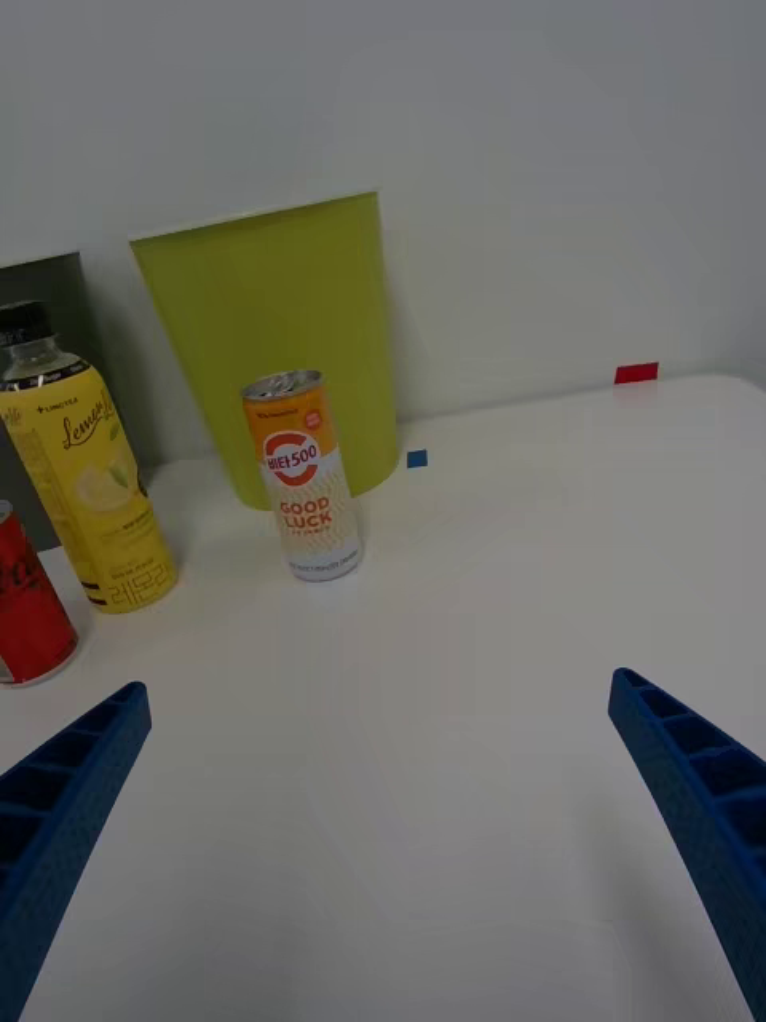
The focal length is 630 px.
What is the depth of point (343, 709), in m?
0.321
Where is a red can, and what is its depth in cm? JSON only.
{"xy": [35, 633], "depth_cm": 37.1}
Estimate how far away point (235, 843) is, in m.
0.263
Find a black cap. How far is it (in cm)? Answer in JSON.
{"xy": [32, 313], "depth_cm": 36.2}
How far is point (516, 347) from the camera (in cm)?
64.4
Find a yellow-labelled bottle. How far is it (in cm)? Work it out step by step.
Position in the image: (67, 431)
Opposite edges: (31, 476), (123, 432)
Size in the image = √((123 − 31)² + (476 − 432)²) = 102 px
True size ≈ 6.2 cm
Depth = focal length × true size ÷ size in the image = 630 × 6.2 ÷ 102 = 38.3 cm
